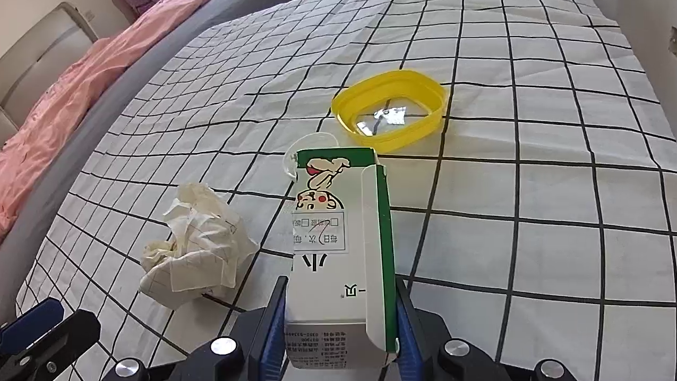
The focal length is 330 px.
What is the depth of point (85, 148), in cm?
42.0
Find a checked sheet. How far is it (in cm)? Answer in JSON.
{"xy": [553, 178], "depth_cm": 15.0}
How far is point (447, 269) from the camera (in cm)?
14.5
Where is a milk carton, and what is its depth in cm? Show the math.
Pixel: (340, 257)
Endpoints: (293, 258), (394, 254)
Size in pixels = sqrt((394 - 293)^2 + (258 - 254)^2) = 101 px
Real size ≈ 3.5 cm
Depth = focal length * real size / size in pixels = 330 * 3.5 / 101 = 11.4 cm
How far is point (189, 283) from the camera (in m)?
0.15
